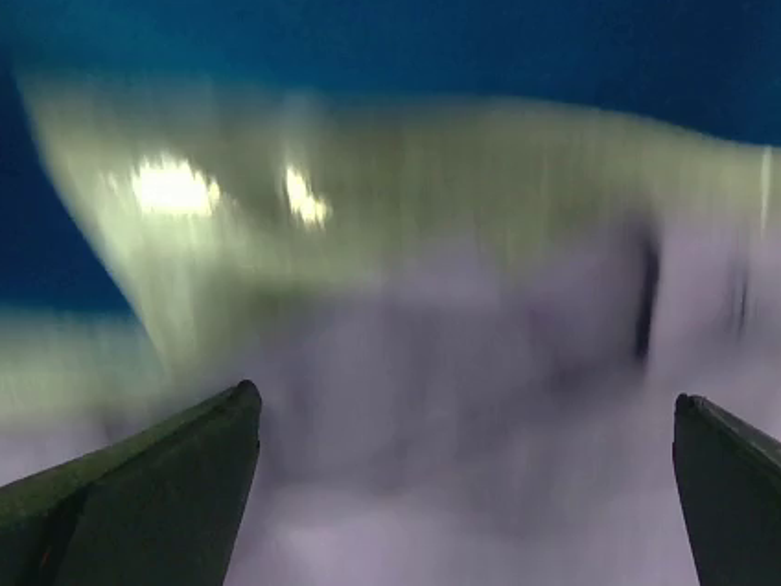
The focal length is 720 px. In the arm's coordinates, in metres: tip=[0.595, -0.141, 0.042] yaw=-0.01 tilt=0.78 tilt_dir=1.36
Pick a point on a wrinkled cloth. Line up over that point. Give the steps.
Wrinkled cloth: at (461, 579)
Going straight down, the gripper lands at: (452, 388)
Error right in the image ≈ 0.002 m
Error up in the image ≈ -0.049 m
Image right, in the arm's axes = (cos(yaw), sin(yaw)) = (cos(-0.01), sin(-0.01)) = (1.000, -0.010)
Image up, in the arm's axes = (-sin(yaw), cos(yaw)) = (0.010, 1.000)
Move = error right × image right + error up × image up = 0.002 × (1.000, -0.010) + (-0.049) × (0.010, 1.000) = (0.002, -0.049) m
New position = tip + move = (0.595, -0.141) + (0.002, -0.049) = (0.597, -0.190) m
Length of the move = √(0.002² + (-0.049)²) = 0.049 m
Already lined up (within 0.02 m)? 0.049 ≥ 0.02, so no
